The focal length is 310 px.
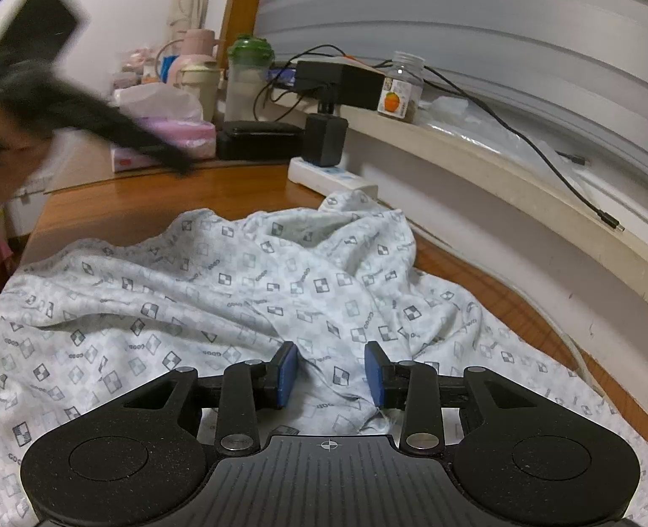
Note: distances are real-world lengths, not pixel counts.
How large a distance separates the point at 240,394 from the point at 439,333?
0.125 m

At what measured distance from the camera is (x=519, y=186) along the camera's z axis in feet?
0.737

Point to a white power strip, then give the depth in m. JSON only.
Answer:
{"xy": [333, 178], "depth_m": 0.372}

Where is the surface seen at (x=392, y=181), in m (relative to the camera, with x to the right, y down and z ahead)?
(0.088, -0.108, 0.398)

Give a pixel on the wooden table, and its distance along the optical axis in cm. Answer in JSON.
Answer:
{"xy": [134, 204], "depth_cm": 29.6}

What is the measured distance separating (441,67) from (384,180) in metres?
0.199

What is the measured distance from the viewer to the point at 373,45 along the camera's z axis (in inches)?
18.26

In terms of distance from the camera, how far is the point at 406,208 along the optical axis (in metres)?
0.385

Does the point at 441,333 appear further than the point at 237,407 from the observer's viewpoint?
Yes

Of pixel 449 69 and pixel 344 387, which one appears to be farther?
pixel 449 69

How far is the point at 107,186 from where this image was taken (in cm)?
33.0

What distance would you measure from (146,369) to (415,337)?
0.446 ft

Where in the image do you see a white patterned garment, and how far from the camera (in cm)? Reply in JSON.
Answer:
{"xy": [240, 280], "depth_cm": 20.6}

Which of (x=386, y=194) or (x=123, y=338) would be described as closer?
(x=123, y=338)

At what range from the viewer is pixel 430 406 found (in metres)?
0.070

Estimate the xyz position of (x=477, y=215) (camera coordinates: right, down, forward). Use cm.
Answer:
(16.3, -5.2, 30.6)

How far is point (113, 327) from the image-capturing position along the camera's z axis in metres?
0.133

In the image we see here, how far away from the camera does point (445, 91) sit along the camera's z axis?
36.3 cm

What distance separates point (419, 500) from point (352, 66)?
17.56 inches

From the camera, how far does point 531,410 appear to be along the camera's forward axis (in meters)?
0.059
